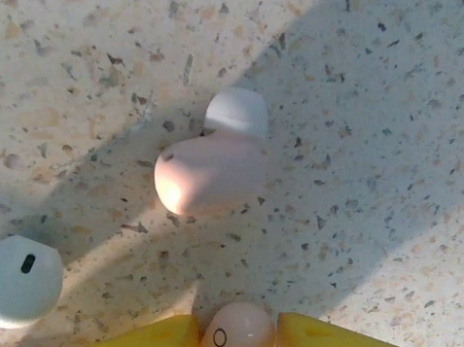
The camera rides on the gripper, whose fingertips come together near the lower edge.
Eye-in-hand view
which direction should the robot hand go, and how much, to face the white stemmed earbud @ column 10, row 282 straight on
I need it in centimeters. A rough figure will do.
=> 4 cm left; 3 cm up.
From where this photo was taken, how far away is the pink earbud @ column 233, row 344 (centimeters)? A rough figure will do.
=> 8 cm.
